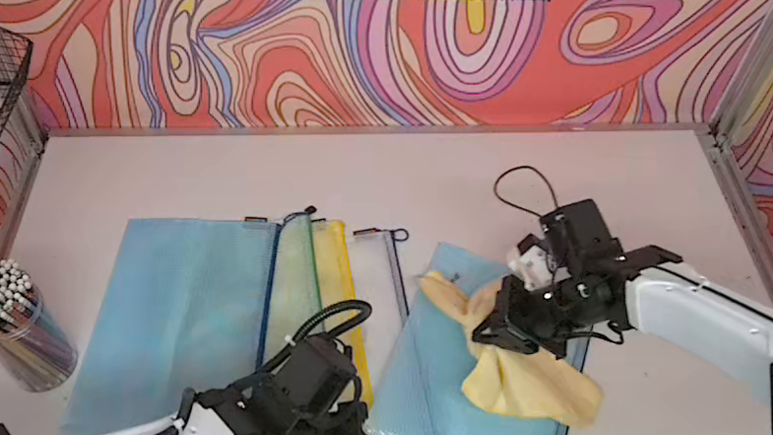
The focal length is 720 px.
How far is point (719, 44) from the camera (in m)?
1.15
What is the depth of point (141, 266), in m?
1.06
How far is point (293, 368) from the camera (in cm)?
68.1
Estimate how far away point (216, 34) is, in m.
1.12
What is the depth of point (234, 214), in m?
1.10
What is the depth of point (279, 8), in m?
1.09
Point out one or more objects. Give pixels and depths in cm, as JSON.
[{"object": "white blue-zip document bag", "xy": [381, 258], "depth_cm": 106.8}, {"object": "blue document bag", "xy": [179, 311], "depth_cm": 101.3}, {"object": "green zip document bag", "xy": [294, 296], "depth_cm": 101.2}, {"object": "clear pencil holder cup", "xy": [1, 302], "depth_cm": 80.9}, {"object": "yellow document bag", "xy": [333, 262], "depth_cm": 105.2}]
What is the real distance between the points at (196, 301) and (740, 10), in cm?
92.2
